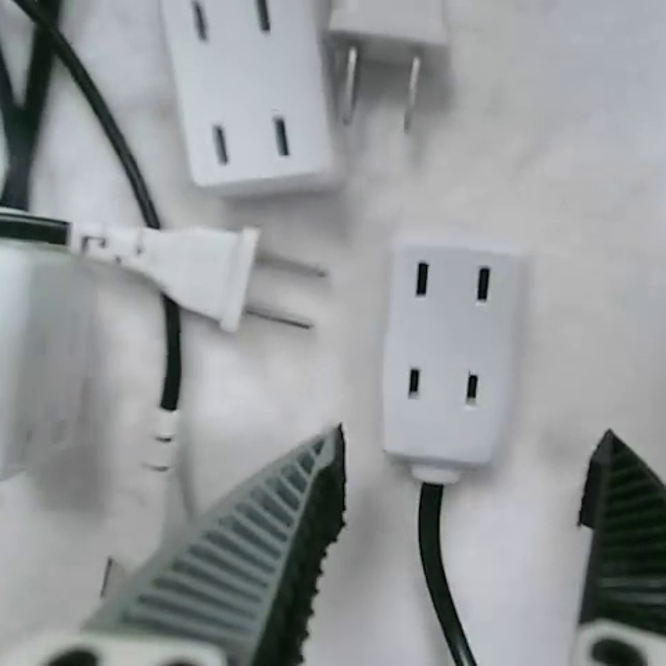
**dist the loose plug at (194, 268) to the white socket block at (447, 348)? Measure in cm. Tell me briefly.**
roughly 5.5 cm

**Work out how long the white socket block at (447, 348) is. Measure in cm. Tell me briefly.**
It comes to about 4.9 cm.

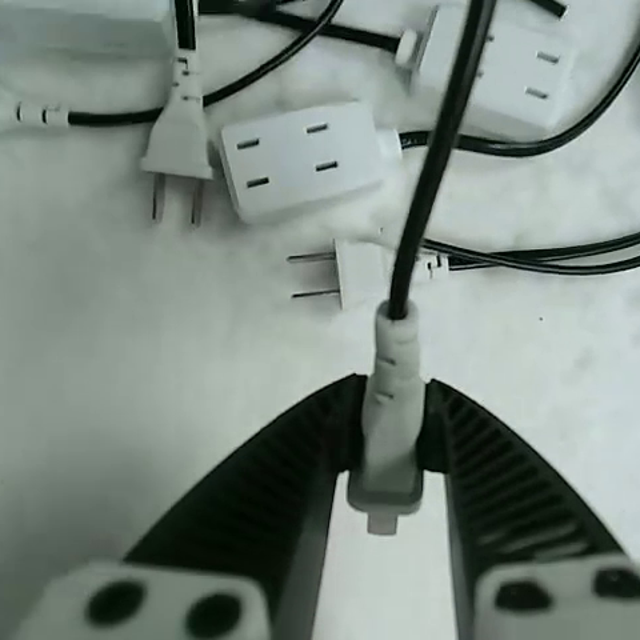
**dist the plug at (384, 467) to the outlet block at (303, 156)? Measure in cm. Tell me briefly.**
roughly 10.5 cm

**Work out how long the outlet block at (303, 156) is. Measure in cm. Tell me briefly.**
It comes to about 5.6 cm.

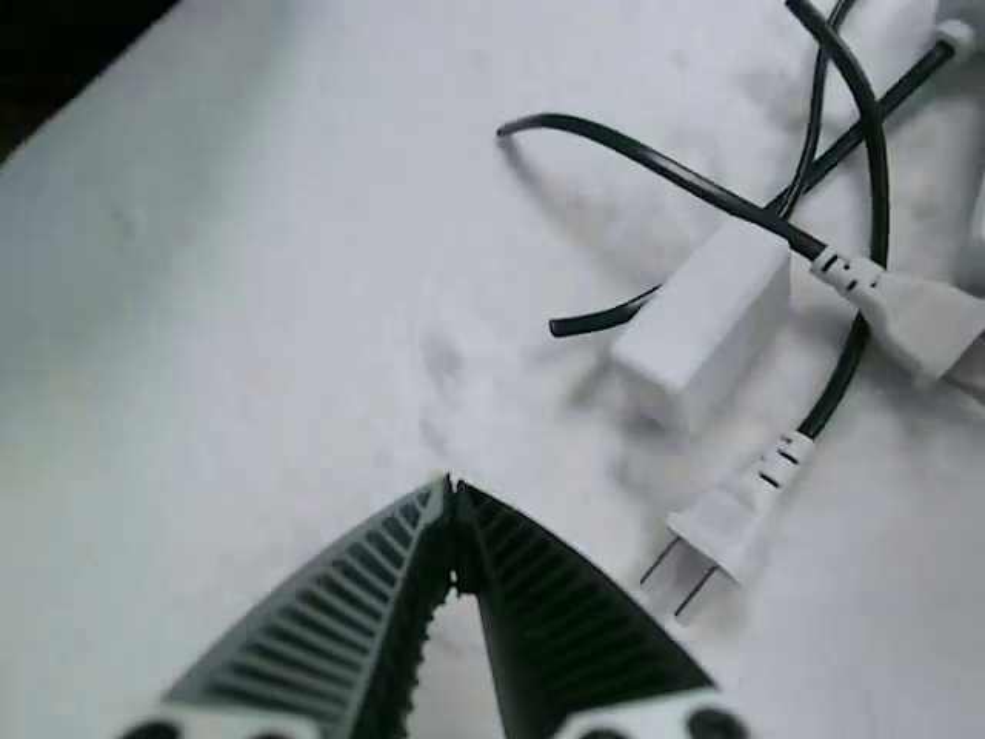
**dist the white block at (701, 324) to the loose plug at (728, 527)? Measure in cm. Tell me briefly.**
roughly 4.5 cm

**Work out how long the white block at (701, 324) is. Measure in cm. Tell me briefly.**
It comes to about 4.5 cm.

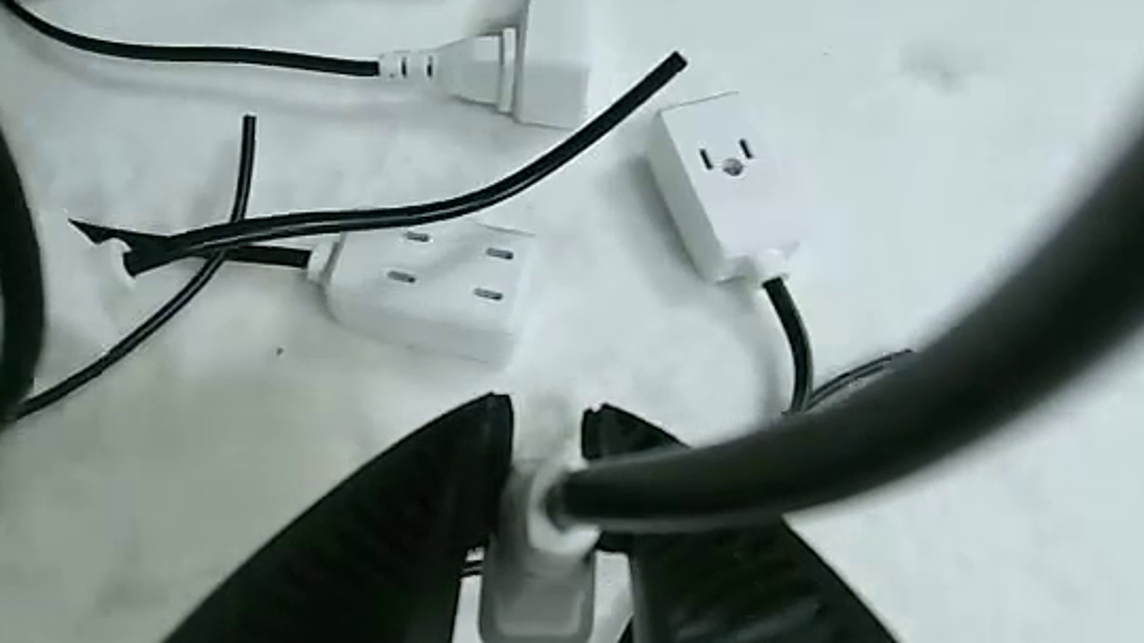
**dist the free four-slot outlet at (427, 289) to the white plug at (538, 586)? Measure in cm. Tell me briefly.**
roughly 12.1 cm

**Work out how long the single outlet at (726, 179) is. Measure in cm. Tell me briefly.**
It comes to about 5.5 cm.

